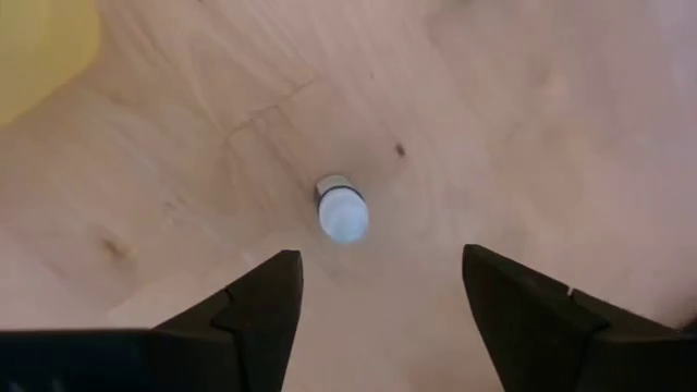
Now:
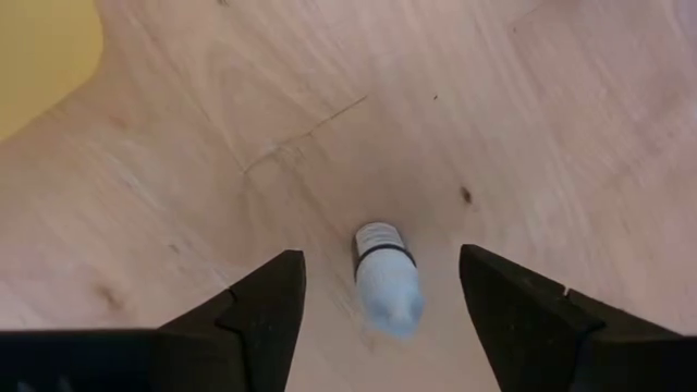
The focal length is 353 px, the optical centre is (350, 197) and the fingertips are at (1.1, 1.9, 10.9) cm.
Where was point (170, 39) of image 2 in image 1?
[157, 29]
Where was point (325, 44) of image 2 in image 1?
[284, 35]
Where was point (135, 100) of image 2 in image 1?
[131, 81]
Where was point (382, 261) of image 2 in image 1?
[337, 198]
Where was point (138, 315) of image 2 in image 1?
[139, 263]
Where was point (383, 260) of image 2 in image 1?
[337, 197]
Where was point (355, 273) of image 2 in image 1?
[318, 214]
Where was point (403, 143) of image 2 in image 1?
[350, 112]
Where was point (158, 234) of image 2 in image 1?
[156, 194]
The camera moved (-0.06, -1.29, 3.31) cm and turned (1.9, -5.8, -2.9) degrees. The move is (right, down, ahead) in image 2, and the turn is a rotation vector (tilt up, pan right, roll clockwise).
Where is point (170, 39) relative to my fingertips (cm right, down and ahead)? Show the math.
Match in image 1: (157, 29)
Lens distortion: small
Corrected for the turn = (157, 29) rotated by (-1.9, 5.8, 2.9) degrees = (211, 42)
Disparity in x = 211 − 170 = 41 px
Pixels from centre = 211 − 350 = -139 px
Depth = (focal length × move right − pixels from centre × move ahead) ÷ disparity = (353 × (-0.06) − (-139) × 3.31) ÷ 41 = (-21.18 − (-460.09)) ÷ 41 = 438.91 ÷ 41 = 10.7 cm
Right of the camera = (x − centre x) × depth ÷ focal length = (170 − 350) × 10.7 ÷ 353 = -5.5 cm
Down from the camera = (y − centre y) × depth ÷ focal length = (39 − 197) × 10.7 ÷ 353 = -4.8 cm
From the fingertips = (right, down, depth) − fingertips = (-5.5, -4.8, 10.7) − (1.1, 1.9, 10.9) = (-6.6, -6.7, -0.2) cm
Between the fingers? no
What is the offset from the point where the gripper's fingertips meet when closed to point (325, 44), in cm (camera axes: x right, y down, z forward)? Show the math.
Match in image 1: (284, 35)
Lens distortion: small
Corrected for the turn = (284, 35) rotated by (-1.9, 5.8, 2.9) degrees = (329, 49)
Disparity in y = 49 − 44 = 5 px, too small to triangulate
Depth by eye ≈ 10.6 cm
Right of the camera = (x − centre x) × depth ÷ focal length = (325 − 350) × 10.6 ÷ 353 = -0.8 cm
Down from the camera = (y − centre y) × depth ÷ focal length = (44 − 197) × 10.6 ÷ 353 = -4.6 cm
From the fingertips = (right, down, depth) − fingertips = (-0.8, -4.6, 10.6) − (1.1, 1.9, 10.9) = (-1.9, -6.5, -0.3) cm
Between the fingers? no
